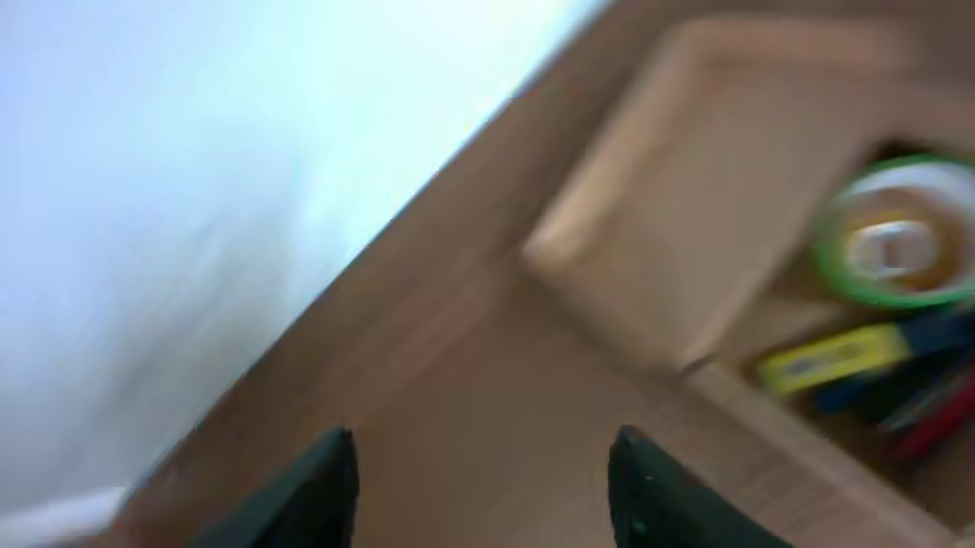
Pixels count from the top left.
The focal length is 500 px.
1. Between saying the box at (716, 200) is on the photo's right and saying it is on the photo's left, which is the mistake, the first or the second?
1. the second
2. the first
1.
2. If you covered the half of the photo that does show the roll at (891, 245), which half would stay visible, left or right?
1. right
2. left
2.
